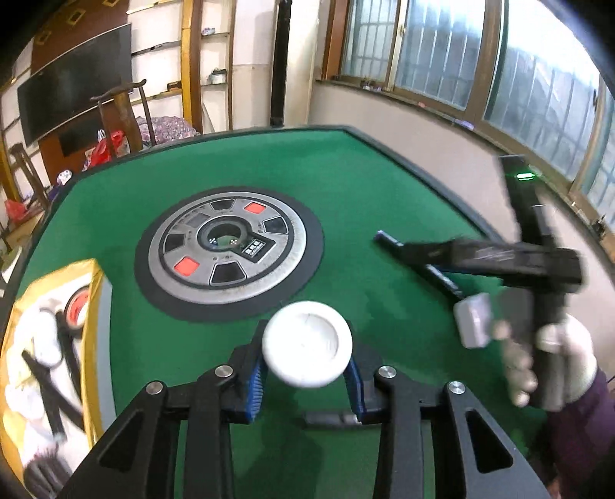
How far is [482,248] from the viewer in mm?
129

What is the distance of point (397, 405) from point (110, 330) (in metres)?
0.247

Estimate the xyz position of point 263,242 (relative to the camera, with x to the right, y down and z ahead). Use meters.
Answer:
(-0.047, -0.026, 0.270)

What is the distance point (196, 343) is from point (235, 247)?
0.391 ft

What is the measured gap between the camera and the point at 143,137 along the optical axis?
3.634 ft

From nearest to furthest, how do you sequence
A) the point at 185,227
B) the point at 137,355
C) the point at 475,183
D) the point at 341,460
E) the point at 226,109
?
the point at 341,460, the point at 137,355, the point at 185,227, the point at 475,183, the point at 226,109

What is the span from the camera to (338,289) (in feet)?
0.766

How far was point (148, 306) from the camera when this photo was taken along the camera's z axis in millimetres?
196

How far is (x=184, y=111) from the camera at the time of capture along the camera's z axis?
1501mm

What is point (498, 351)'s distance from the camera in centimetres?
18.7

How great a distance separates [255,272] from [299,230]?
84 millimetres

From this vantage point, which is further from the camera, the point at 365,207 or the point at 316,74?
the point at 316,74

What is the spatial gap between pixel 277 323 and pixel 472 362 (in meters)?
0.218

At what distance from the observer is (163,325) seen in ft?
0.609

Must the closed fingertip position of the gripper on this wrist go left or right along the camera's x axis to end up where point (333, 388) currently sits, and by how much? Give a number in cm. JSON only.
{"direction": "right", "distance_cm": 2.3}

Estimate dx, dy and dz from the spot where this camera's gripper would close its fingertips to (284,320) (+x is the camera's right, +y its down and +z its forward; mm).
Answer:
(-7, -13, -41)

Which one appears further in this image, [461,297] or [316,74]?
[316,74]

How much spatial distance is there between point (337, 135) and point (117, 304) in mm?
647

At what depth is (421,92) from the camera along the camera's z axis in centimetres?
100.2

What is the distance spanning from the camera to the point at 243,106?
173.1 centimetres

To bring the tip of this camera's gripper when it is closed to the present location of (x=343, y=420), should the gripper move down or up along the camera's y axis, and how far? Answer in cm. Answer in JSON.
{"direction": "down", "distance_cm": 8.1}

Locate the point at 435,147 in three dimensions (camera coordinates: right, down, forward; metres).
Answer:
(0.684, -0.611, 0.975)

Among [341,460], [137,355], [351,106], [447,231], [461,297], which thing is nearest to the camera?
[341,460]

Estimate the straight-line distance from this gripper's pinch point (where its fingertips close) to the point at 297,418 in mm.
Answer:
81

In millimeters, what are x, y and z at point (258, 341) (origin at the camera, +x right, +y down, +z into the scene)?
(-19, 32, 94)

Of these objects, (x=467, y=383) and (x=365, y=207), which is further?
(x=365, y=207)

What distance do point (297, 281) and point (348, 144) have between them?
464 millimetres
